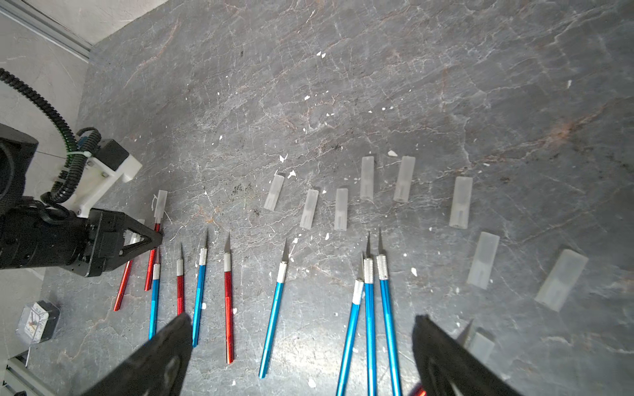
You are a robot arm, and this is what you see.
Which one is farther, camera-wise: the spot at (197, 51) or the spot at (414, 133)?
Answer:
spot at (197, 51)
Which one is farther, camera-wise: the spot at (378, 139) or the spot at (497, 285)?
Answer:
spot at (378, 139)
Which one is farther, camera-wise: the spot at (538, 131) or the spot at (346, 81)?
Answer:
spot at (346, 81)
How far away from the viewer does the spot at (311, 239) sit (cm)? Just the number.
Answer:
24
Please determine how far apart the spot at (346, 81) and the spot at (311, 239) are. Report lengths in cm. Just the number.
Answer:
17
